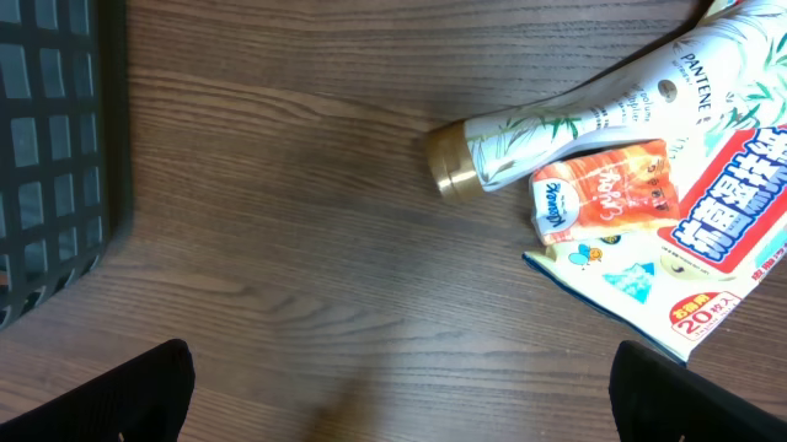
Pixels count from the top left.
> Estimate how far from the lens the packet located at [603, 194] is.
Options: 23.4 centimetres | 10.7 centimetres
23.4 centimetres
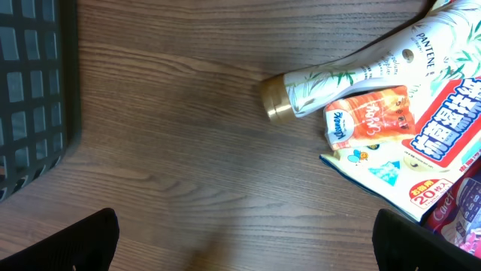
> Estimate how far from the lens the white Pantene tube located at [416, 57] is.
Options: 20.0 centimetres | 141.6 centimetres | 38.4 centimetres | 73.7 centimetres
20.0 centimetres
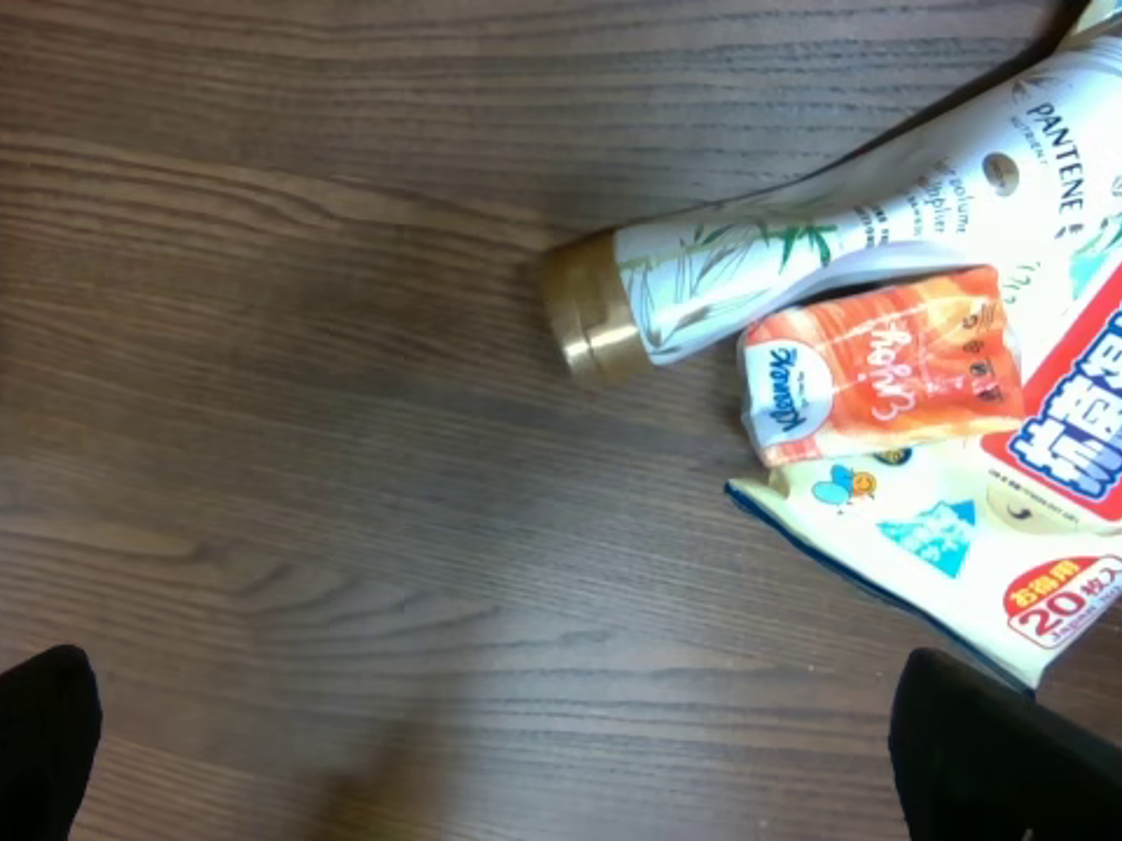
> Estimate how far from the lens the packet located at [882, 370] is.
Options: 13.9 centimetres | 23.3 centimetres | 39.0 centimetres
23.3 centimetres
